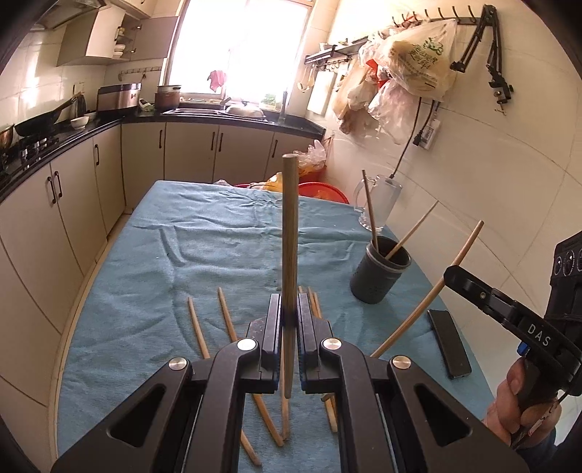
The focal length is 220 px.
1. the camera and the flat black rectangular slab @ (449, 342) more than 0.21 meters apart?
yes
2. If you measured from the camera, would the rumpled blue cloth @ (146, 291) or the point at (457, 339) be closer?
the rumpled blue cloth @ (146, 291)
3. Depth reading at the point at (317, 211)?
0.617 meters
4. Is the point at (337, 144) located more distant from the camera compared to the point at (228, 313)?
yes
5. So how far away from us is the point at (126, 213) in this picture?
1.458 meters
6. What's the range from the camera to the point at (271, 125)?
1.334 meters
7. I want to know how far the flat black rectangular slab @ (449, 342) is from the point at (137, 86).
1.996 meters
